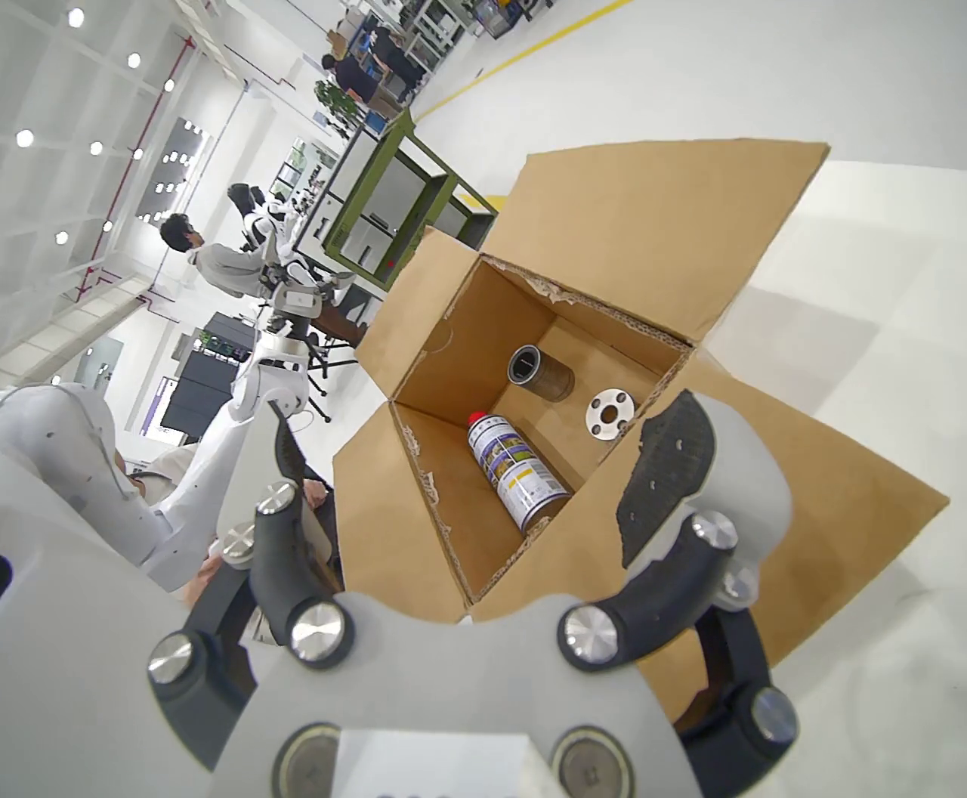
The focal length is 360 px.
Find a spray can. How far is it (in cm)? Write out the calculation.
Position in the image: (514, 471)
Edge pixels: (488, 480), (532, 451)
Size in pixels = sqrt((532 - 488)**2 + (480 - 451)**2) = 53 px
True size ~ 6.1 cm
Depth = focal length * true size / size in pixels = 360 * 6.1 / 53 = 41.4 cm
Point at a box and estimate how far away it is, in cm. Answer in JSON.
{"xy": [650, 219], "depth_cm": 23.9}
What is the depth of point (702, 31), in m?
1.357
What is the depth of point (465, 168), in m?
2.949
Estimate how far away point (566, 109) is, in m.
2.023
